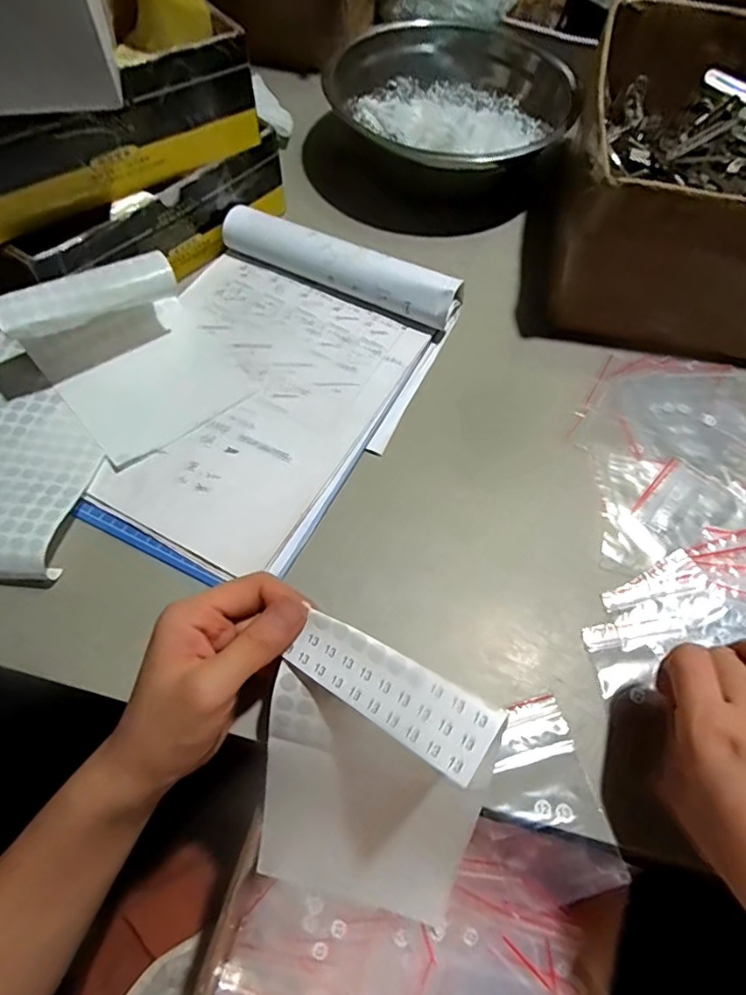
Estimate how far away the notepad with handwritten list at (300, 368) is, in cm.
41.5
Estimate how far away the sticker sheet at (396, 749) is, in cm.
30.7
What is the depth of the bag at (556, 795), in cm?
31.6
